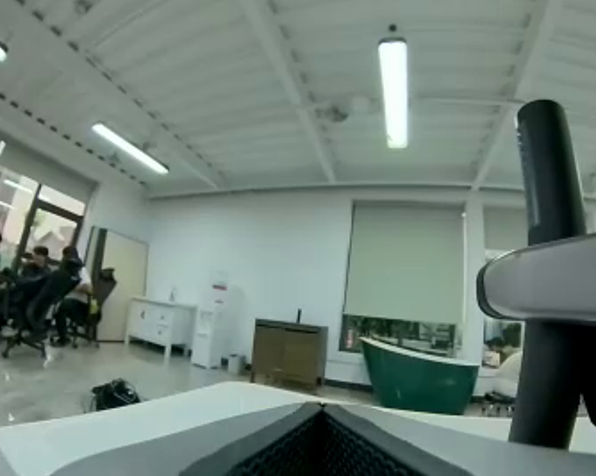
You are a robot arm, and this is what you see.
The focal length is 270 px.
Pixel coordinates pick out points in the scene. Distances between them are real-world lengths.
Find the distance between pixel (100, 95) and pixel (455, 84). roughly 343 cm
What distance is pixel (191, 79) from the camera at? roughly 245 cm
Straight-line distance, pixel (306, 152) to pixel (168, 47)? roughly 195 cm
How much distance separates the camera from pixel (306, 152)? roughly 345 cm
How far does pixel (168, 47) lie from the point of view of this shot? roughly 208 cm
